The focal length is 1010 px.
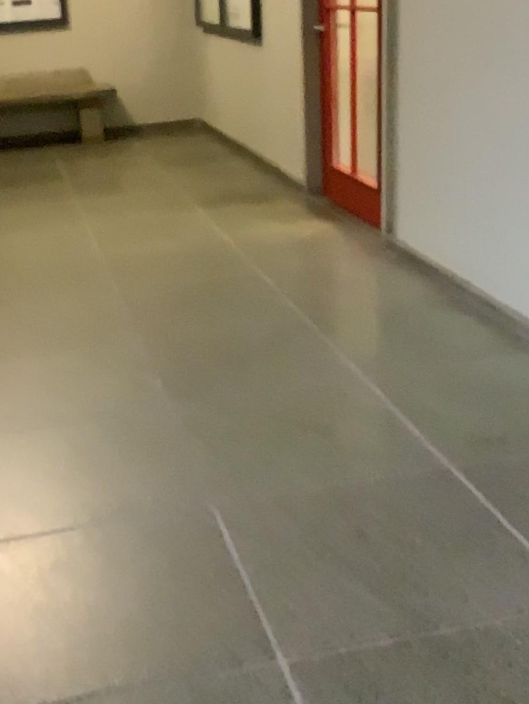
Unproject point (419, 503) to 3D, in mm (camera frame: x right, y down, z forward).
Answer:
(409, 401, 2743)

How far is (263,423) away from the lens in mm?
3229

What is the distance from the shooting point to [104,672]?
2147mm

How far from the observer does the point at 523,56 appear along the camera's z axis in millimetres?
3555

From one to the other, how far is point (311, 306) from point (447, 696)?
240 centimetres

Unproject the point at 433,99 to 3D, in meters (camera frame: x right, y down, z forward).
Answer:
(0.72, -1.08, 4.34)

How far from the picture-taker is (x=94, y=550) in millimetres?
2577

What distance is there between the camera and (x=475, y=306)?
4142mm

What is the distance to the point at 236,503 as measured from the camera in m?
2.77

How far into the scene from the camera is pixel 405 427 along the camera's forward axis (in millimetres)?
3168

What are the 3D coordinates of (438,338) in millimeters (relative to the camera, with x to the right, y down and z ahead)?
(650, -51, 3855)

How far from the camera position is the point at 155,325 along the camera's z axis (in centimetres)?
411

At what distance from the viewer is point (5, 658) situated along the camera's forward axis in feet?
7.21

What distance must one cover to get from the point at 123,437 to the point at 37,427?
30cm
